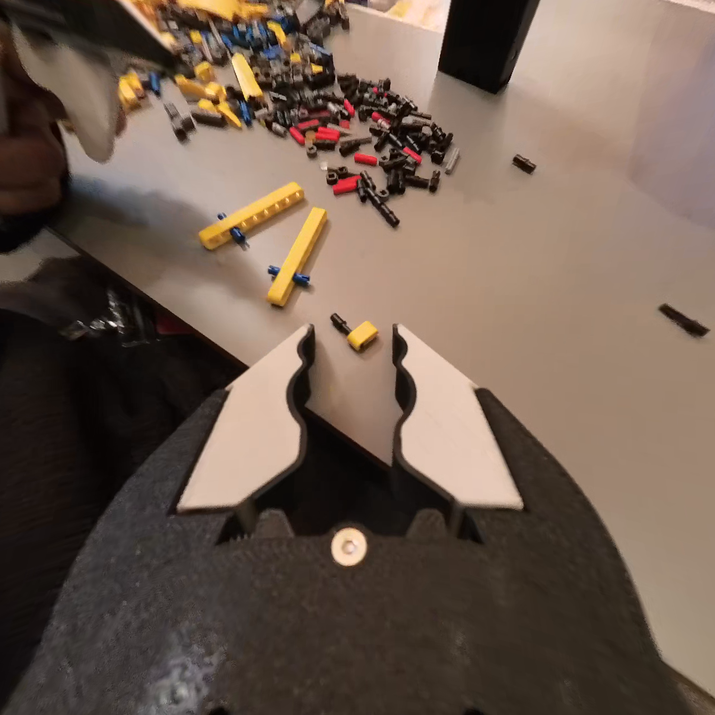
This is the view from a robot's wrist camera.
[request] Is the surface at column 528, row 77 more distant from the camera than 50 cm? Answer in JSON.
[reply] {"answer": false}
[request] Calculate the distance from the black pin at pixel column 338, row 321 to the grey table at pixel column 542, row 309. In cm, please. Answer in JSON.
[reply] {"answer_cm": 11.3}
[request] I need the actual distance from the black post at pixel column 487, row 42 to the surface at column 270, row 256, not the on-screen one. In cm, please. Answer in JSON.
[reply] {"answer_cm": 23.3}
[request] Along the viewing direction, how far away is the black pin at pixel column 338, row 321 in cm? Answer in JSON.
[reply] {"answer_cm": 15.6}
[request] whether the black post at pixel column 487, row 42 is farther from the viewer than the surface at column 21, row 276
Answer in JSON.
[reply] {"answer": false}
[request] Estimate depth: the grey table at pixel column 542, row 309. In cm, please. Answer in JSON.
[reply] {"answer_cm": 16.7}
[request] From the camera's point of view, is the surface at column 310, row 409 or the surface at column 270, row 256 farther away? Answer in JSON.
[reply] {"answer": "surface at column 270, row 256"}
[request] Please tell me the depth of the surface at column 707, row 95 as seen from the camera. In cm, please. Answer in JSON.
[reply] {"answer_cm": 24.4}
